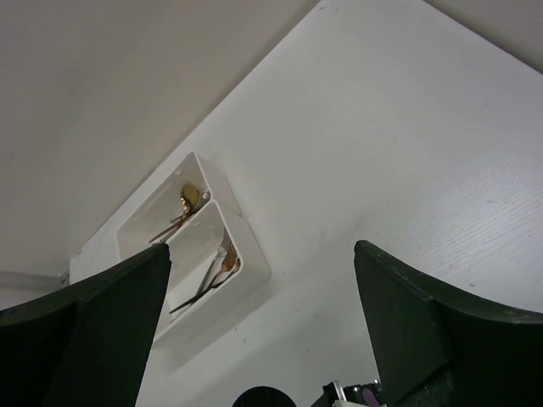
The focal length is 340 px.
At what distance from the camera does point x=128, y=239 appear? (Unit: cm) A rough figure will do. Just the number.
72

At what distance from the camera does point x=369, y=142 appear? (Unit: cm) A rough figure will do. Just the number.
52

At what distance from the camera does point x=459, y=217 appear? (Unit: cm) A rough figure will do. Just the number.
41

At what distance from the camera does point x=64, y=65 appear? (Unit: cm) A rough figure will do. Just the number.
61

At what distance from the camera does point x=327, y=161 appear? (Unit: cm) A rough figure will do. Just the number.
56

At what distance from the camera does point x=338, y=173 appear? (Unit: cm) A rough figure will do. Just the number.
54

